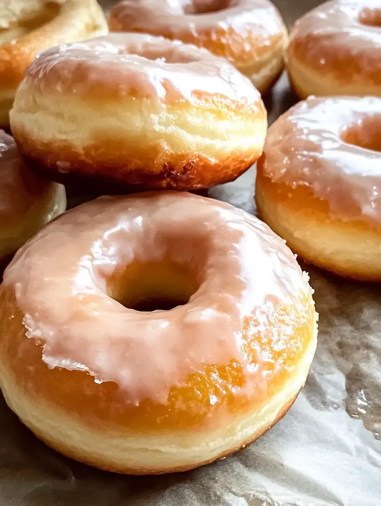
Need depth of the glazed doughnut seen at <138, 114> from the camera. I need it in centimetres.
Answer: 26.8 cm.
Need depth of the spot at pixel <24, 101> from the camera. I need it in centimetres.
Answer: 28.4 cm.
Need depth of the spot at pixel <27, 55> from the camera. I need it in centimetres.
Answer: 35.8 cm.
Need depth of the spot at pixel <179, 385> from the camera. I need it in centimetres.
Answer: 23.5 cm.
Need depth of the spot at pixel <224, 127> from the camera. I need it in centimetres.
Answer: 28.4 cm.
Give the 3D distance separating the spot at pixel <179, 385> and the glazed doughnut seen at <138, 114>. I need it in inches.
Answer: 3.7 in.
